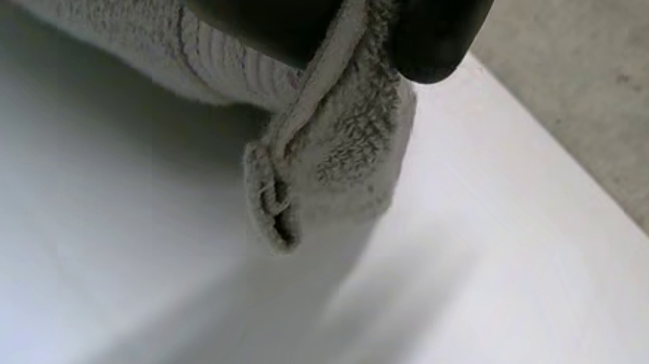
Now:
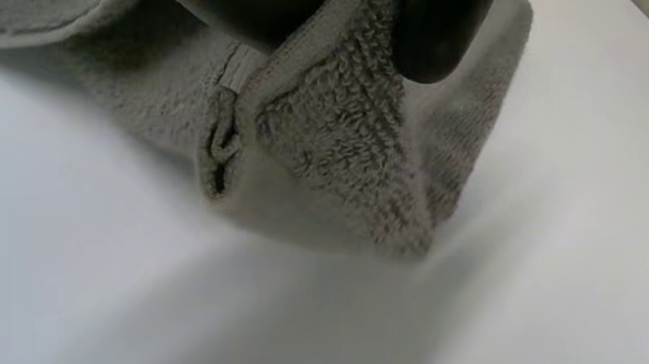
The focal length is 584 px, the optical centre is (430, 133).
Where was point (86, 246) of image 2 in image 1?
out of view
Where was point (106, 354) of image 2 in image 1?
out of view
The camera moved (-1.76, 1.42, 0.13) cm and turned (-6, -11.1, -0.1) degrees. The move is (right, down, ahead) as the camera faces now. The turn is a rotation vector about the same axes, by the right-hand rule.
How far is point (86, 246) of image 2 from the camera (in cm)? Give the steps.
In image 1: out of view, so can't triangulate
Depth by eye ≈ 20.2 cm
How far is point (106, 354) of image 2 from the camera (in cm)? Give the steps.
In image 1: out of view, so can't triangulate
Depth by eye ≈ 18.7 cm
